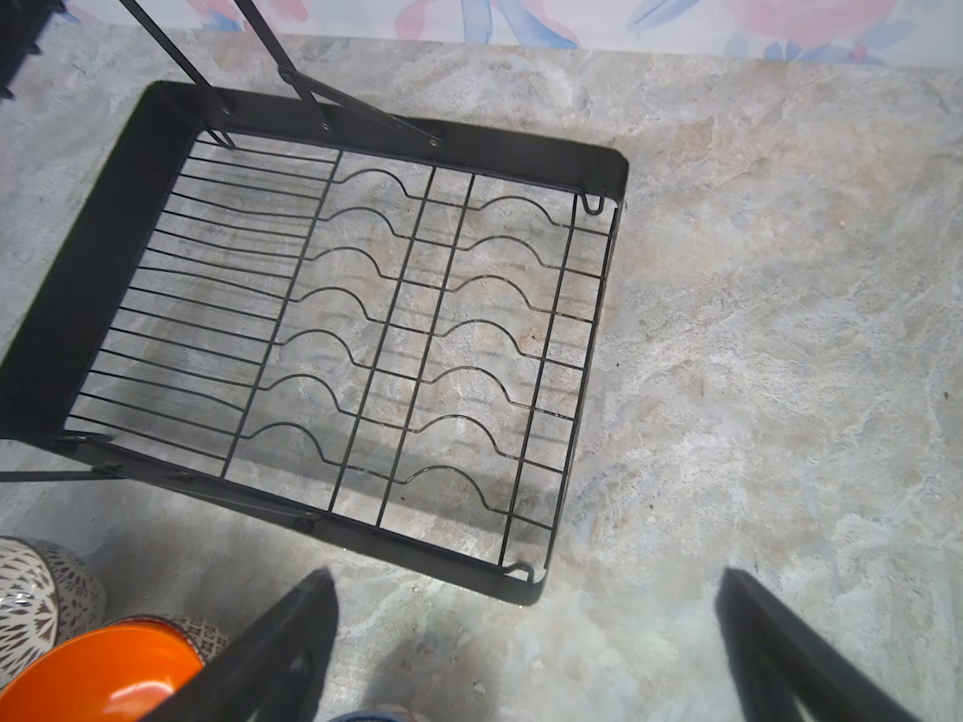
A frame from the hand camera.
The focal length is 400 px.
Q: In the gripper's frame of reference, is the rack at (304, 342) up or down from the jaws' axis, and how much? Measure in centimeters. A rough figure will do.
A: Shift 5 centimeters down.
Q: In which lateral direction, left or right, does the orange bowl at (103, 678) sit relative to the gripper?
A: Left!
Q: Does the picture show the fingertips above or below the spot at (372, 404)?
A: In the picture, the fingertips are below the spot at (372, 404).
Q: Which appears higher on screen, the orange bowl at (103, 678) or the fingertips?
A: The fingertips are higher in the image.
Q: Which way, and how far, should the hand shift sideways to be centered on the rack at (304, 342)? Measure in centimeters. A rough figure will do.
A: It comes to 19 centimeters to the left.
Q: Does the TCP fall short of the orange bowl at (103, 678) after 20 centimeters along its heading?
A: nope
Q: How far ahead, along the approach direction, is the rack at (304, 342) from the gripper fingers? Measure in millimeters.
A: 254 millimeters along the approach axis.
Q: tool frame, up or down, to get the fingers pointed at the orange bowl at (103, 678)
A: You'd move down.
